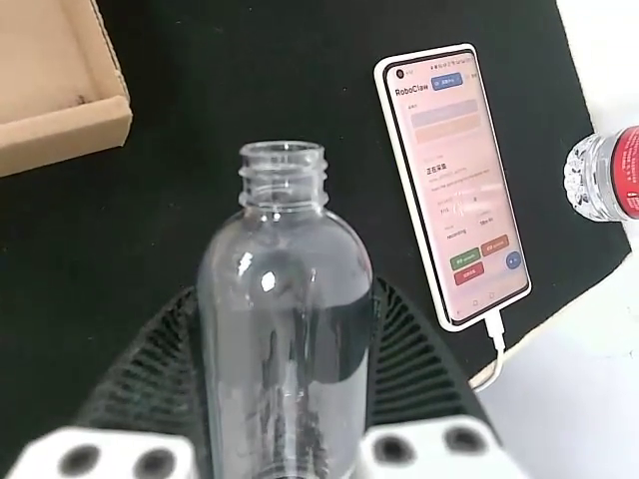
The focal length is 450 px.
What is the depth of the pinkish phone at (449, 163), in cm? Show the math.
Actual span ≈ 15.9 cm
Opposite edges: (422, 52), (487, 313)
Span in the image = √((487 − 422)² + (313 − 52)²) = 269 px
Distance = focal length × actual span ÷ span in the image = 450 × 15.9 ÷ 269 = 26.6 cm
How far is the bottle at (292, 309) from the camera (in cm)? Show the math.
Actual span ≈ 4.4 cm
Opposite edges: (201, 309), (372, 309)
Span in the image = 372 − 201 = 171 px
Distance = focal length × actual span ÷ span in the image = 450 × 4.4 ÷ 171 = 11.6 cm
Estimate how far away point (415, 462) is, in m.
0.074
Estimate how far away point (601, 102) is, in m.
0.332
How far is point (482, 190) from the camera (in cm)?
27.8
